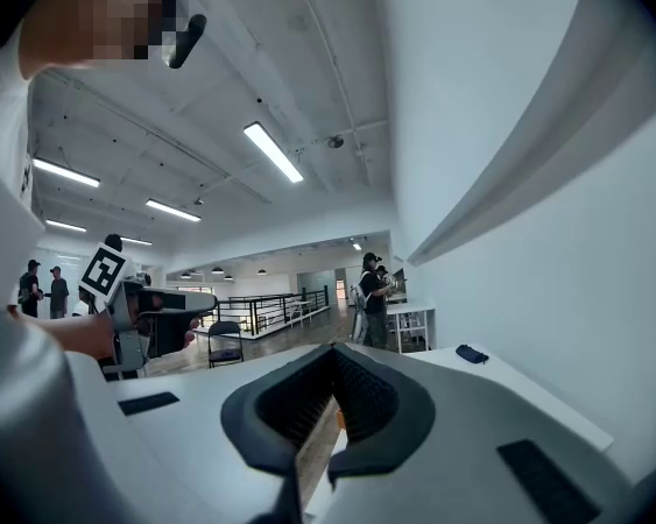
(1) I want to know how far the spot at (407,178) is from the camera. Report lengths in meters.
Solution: about 1.696 meters
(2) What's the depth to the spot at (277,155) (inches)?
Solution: about 78.0 inches
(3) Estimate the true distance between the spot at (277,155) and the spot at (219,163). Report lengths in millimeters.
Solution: about 1580 millimeters
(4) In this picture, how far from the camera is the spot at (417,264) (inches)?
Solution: about 106.1 inches
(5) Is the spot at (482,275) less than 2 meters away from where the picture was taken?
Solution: yes
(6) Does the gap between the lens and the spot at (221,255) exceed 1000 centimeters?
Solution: no
